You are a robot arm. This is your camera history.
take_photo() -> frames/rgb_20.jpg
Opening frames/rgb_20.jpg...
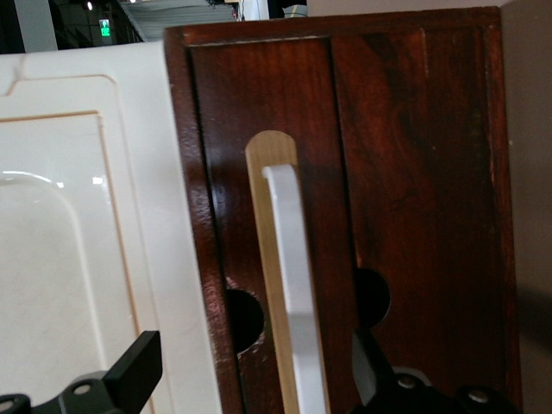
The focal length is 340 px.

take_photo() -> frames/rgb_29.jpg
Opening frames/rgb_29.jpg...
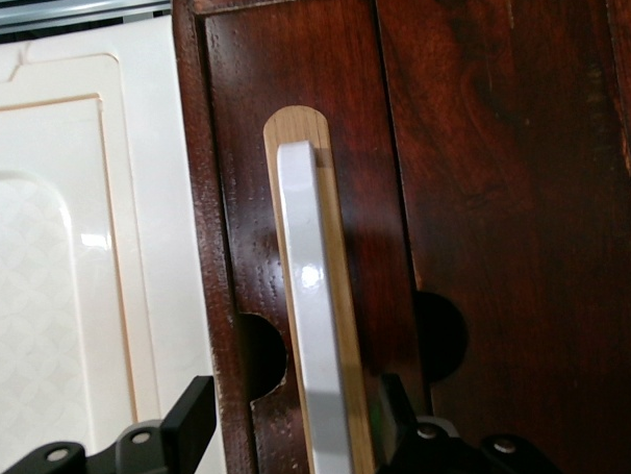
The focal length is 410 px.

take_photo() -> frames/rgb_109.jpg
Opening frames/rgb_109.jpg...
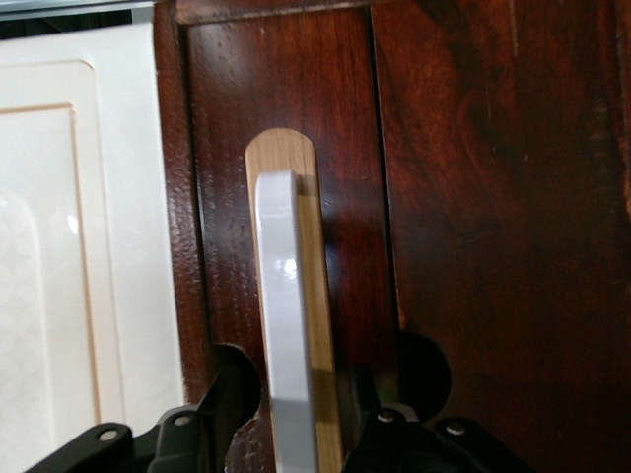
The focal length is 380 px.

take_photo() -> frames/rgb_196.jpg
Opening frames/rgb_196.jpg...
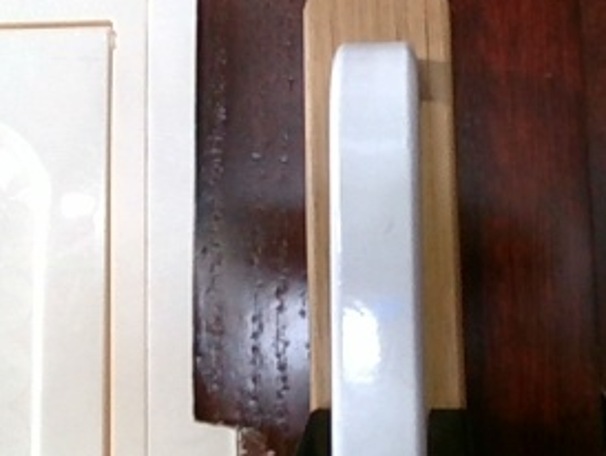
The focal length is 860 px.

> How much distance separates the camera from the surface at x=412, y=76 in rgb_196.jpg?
143 mm
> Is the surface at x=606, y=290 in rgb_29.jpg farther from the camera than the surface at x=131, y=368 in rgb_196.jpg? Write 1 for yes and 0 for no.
0
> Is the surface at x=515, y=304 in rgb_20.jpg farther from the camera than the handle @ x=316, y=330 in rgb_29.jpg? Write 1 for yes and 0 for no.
1
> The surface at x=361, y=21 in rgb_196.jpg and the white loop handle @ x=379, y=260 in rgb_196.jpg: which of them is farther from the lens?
the surface at x=361, y=21 in rgb_196.jpg
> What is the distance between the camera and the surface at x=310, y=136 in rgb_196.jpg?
166 mm
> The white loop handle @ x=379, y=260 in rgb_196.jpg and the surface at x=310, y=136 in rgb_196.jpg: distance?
39 mm
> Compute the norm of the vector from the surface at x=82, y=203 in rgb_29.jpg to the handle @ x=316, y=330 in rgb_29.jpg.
131 mm
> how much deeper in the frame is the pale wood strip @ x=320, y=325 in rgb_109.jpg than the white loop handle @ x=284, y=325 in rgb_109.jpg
26 mm
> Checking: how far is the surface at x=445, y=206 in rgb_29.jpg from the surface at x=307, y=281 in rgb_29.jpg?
72 mm
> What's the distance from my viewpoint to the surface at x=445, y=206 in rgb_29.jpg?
175 mm
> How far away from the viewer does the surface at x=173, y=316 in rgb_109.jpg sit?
169 mm
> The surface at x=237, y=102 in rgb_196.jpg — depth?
174 mm
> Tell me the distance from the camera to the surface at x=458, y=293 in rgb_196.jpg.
156 mm
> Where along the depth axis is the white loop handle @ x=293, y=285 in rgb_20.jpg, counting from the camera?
172 mm
